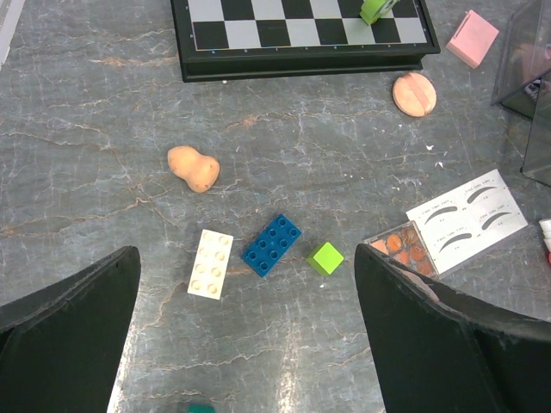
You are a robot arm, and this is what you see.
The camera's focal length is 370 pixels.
Verify: the point at (421,346) has smaller depth from the camera than the point at (449,60). (yes/no)
=> Yes.
From this vantage point, how far off is the point at (376,89)? (Unit: meters)
=> 0.480 metres.
What's the distance from my viewpoint to the point at (404,150)? (Unit: meters)
=> 0.469 metres.
